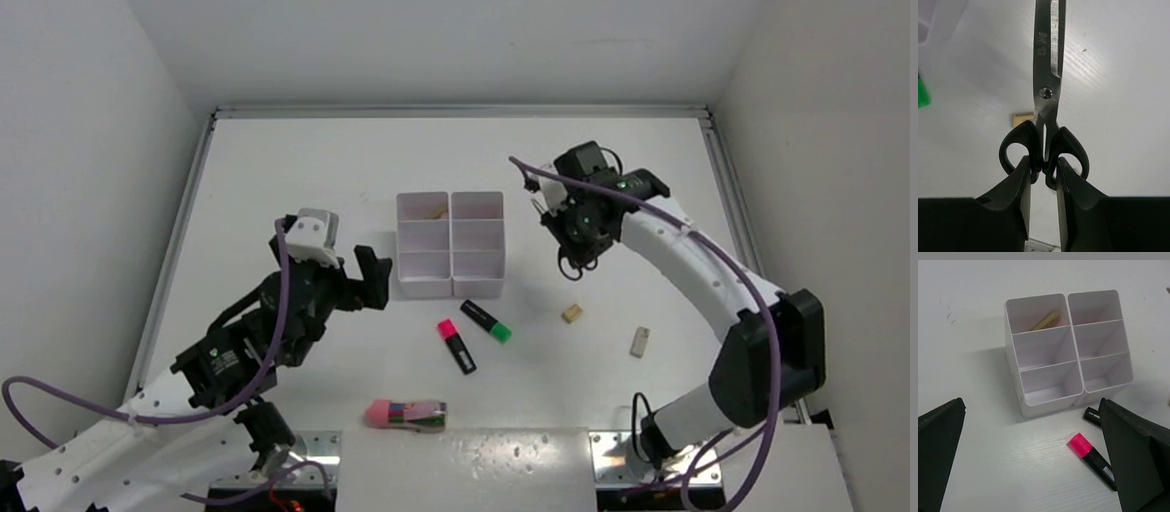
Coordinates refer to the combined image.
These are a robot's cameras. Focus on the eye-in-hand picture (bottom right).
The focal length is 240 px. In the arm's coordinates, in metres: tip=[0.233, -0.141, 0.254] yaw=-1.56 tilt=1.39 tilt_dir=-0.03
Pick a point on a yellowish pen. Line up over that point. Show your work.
Yellowish pen: pixel (1047, 320)
Spot straight below the gripper: (1005, 465)
Gap right in the image ~ 0.049 m
Gap up in the image ~ 0.217 m
Image right, in the arm's axes = (cos(yaw), sin(yaw)) = (cos(-1.56), sin(-1.56)) = (0.011, -1.000)
Image up, in the arm's axes = (-sin(yaw), cos(yaw)) = (1.000, 0.011)
Move = gap right * image right + gap up * image up = 0.049 * (0.011, -1.000) + 0.217 * (1.000, 0.011) = (0.218, -0.047) m
New position = tip + move = (0.233, -0.141) + (0.218, -0.047) = (0.451, -0.188) m
Distance to move = sqrt(0.218**2 + (-0.047)**2) = 0.223 m
Lined up already (within 0.02 m)? 0.223 >= 0.02, so no
